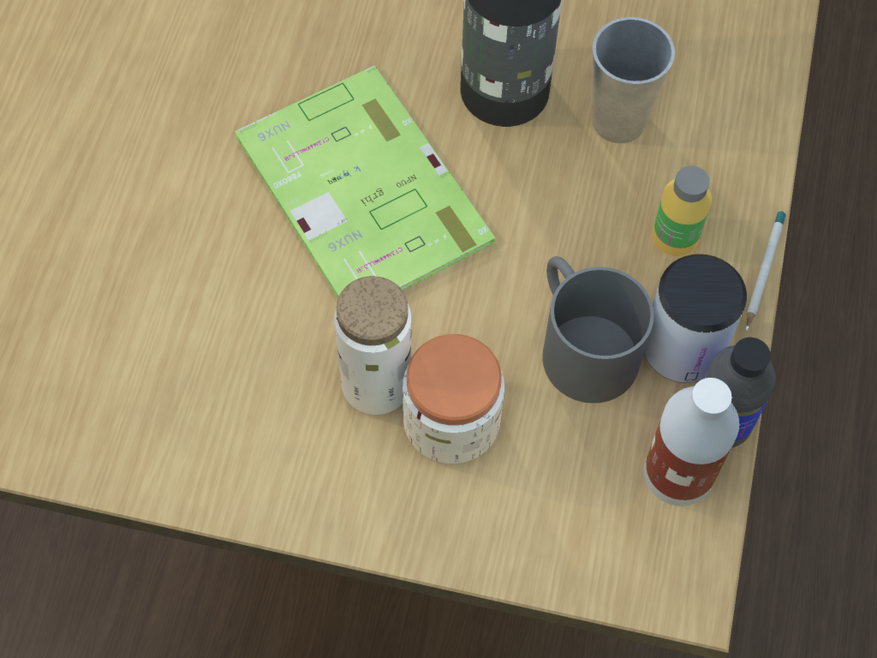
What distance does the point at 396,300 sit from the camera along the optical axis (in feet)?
3.948

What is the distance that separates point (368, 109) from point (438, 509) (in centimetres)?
41.1

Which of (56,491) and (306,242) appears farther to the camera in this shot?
(306,242)

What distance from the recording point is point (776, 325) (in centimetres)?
234.8

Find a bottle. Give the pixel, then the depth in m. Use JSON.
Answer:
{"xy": [683, 212], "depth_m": 1.335}

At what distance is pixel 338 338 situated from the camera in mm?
1221

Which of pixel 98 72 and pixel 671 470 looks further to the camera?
pixel 98 72

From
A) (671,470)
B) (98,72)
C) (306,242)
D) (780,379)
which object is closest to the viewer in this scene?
(671,470)

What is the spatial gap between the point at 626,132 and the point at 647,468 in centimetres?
34.2

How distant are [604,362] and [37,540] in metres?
1.201

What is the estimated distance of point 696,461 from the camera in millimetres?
1197

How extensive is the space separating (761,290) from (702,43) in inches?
11.27

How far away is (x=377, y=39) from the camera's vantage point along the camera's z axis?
4.940ft

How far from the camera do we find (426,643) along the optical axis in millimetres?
2116

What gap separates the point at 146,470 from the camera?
4.257 feet

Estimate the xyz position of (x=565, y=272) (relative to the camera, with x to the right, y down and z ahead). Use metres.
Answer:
(0.110, -0.048, 1.299)

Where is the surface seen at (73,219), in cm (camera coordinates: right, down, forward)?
(-34.2, -10.2, 140.8)

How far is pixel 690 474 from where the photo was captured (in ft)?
4.009
